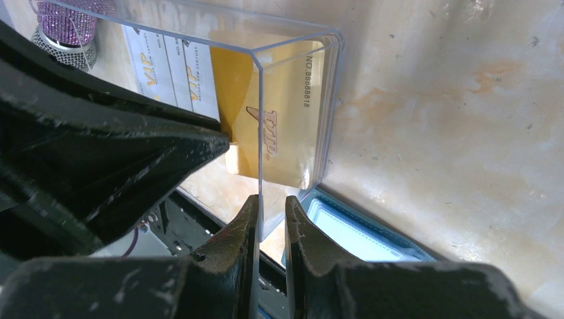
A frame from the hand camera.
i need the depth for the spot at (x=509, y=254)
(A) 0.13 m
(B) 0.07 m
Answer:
(A)
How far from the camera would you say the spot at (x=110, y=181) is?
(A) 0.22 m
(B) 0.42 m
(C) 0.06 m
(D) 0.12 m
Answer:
(D)
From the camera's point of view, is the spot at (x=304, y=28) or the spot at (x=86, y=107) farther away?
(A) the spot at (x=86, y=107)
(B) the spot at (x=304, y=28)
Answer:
(B)
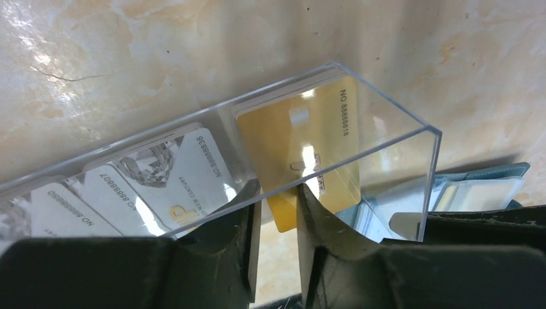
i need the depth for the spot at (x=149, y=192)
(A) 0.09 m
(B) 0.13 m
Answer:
(B)
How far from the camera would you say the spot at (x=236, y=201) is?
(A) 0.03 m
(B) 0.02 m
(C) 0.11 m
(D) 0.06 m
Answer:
(C)
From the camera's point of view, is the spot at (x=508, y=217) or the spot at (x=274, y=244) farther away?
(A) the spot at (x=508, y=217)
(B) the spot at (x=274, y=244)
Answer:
(B)
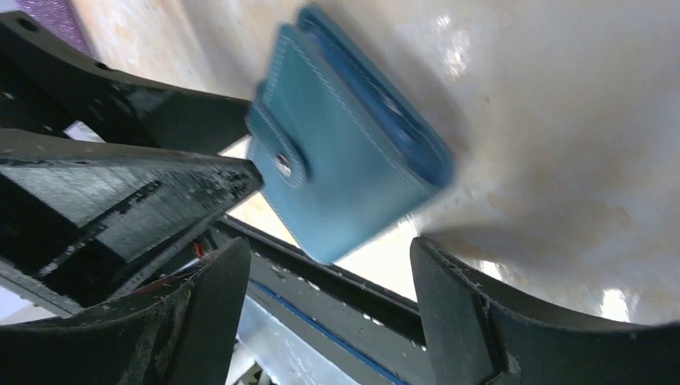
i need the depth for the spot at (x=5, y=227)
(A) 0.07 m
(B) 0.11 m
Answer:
(B)
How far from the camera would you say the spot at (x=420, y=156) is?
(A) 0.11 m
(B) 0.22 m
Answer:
(A)
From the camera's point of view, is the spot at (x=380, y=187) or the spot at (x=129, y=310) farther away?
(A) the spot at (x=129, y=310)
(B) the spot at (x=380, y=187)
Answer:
(B)
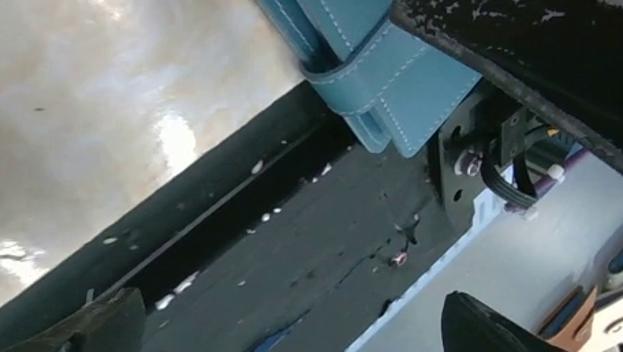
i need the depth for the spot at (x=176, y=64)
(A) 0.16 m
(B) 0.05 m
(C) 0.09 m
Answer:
(A)
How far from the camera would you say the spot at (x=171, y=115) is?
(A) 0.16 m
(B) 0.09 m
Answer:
(A)
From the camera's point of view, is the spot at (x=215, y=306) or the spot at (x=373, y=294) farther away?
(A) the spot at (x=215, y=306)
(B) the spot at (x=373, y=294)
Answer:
(B)
